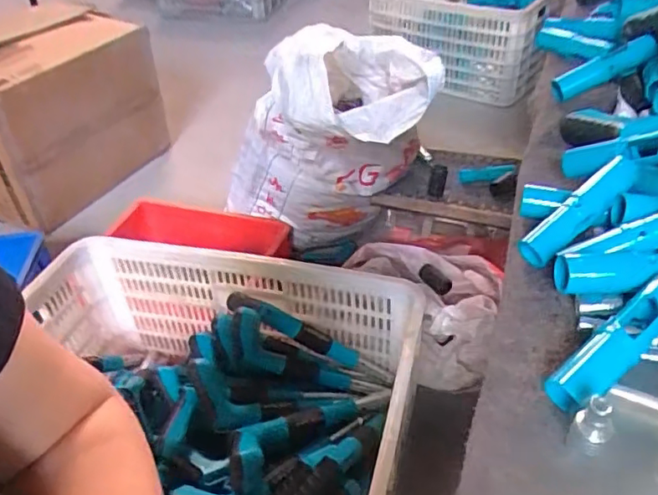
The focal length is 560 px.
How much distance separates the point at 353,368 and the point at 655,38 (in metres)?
0.649

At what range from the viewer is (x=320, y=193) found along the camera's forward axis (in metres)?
1.203

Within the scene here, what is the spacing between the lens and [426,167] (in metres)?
1.274

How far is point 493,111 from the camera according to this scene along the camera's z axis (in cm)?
229.5

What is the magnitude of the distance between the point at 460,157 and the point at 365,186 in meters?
0.310

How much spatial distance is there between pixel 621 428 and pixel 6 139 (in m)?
1.534

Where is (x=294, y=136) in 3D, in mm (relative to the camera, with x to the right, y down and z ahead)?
(-63, -202, 1027)

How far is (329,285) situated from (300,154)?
32.1cm

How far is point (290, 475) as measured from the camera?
29.15 inches

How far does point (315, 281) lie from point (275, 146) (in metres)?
0.376

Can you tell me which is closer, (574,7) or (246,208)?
(574,7)

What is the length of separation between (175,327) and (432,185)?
2.093 feet

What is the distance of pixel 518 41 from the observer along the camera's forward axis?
78.55 inches

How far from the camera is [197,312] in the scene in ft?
3.421

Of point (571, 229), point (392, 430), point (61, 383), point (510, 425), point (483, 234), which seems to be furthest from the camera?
point (483, 234)

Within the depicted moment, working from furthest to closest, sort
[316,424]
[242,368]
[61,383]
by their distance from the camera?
[242,368]
[316,424]
[61,383]

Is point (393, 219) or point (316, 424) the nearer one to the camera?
point (316, 424)

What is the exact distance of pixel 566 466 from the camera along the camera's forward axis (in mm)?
332

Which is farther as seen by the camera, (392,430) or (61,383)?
(392,430)

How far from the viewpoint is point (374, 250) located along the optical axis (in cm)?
116.1

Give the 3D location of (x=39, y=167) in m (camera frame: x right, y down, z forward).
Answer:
(-0.800, -0.220, 1.568)

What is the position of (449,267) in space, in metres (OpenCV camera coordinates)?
(0.230, 0.038, 1.062)

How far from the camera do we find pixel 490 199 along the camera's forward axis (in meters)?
1.211
